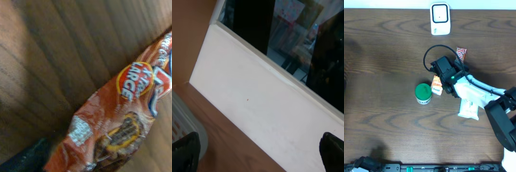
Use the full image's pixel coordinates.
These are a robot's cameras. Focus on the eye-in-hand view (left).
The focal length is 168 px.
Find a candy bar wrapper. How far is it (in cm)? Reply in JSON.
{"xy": [141, 99], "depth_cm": 10.5}
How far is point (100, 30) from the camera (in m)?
0.10
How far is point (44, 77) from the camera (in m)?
0.09
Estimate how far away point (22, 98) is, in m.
0.08
